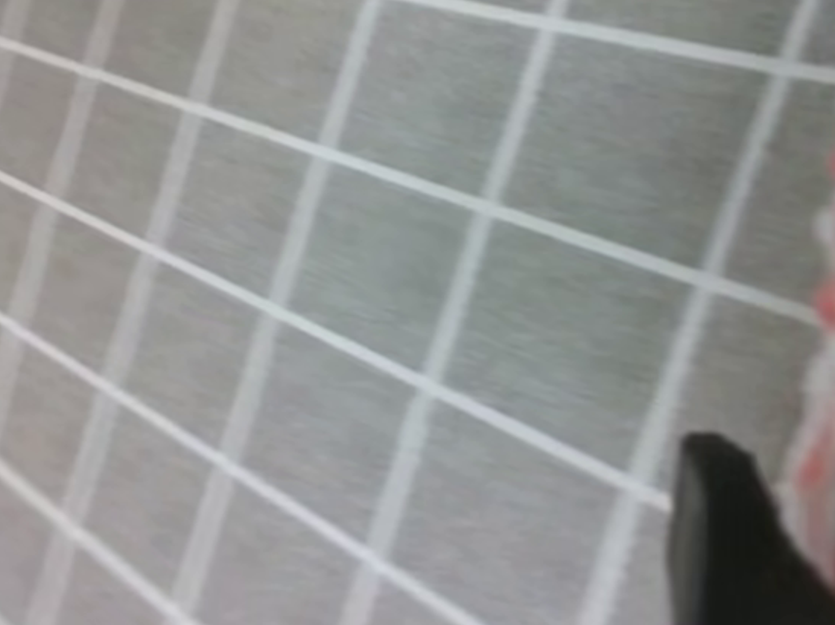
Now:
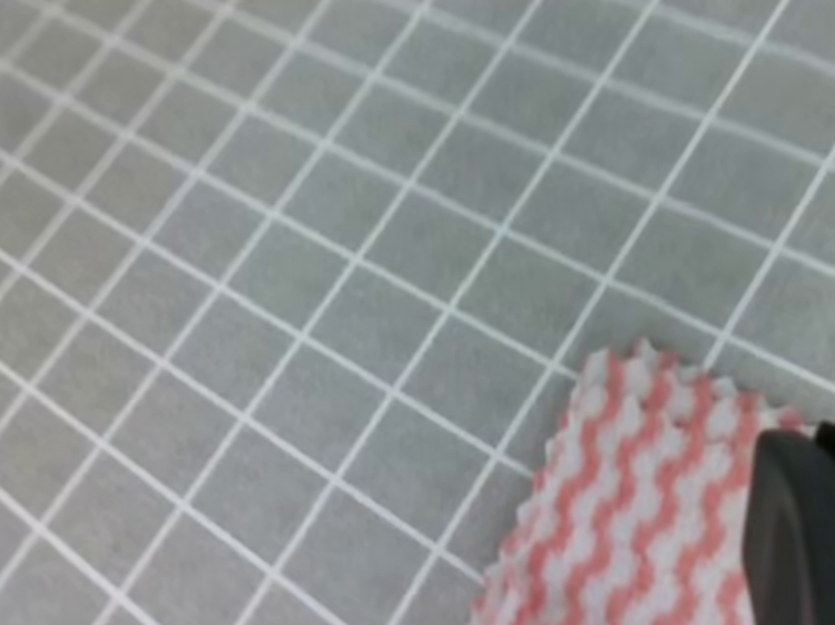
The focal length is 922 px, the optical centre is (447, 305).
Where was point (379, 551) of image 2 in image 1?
[540, 488]
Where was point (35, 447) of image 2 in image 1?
[59, 410]
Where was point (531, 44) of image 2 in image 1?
out of view
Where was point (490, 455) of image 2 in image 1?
[700, 280]
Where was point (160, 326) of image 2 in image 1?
[159, 199]
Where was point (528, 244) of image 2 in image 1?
out of view
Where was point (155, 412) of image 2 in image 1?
[181, 328]
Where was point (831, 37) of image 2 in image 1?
out of view
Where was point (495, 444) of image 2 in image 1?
[704, 257]
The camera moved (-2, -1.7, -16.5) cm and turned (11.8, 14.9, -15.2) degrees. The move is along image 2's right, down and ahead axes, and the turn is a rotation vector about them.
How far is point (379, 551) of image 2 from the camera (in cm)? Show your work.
Match in image 1: (540, 488)
Lens distortion: small
Corrected for the turn = (540, 488) rotated by (-11.8, -14.9, 15.2) degrees = (216, 687)
Shift in x = 216 - 379 = -163 px
Pixels from centre = 216 - 447 = -231 px
Depth = (focal length * move right - pixels from centre * move ahead) / shift = (922 * (-2) - (-231) * (-16.5)) / (-163) = (-1844 - 3811.5) / (-163) = -5655.5 / (-163) = 34.7 cm
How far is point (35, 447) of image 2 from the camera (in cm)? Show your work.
Match in image 1: (59, 410)
Lens distortion: small
Corrected for the turn = (59, 410) rotated by (-11.8, -14.9, 15.2) degrees = (-333, 477)
Shift in x = -333 - 35 = -368 px
Pixels from centre = -333 - 447 = -780 px
Depth = (focal length * move right - pixels from centre * move ahead) / shift = (922 * (-2) - (-780) * (-16.5)) / (-368) = (-1844 - 12870) / (-368) = -14714 / (-368) = 40.0 cm
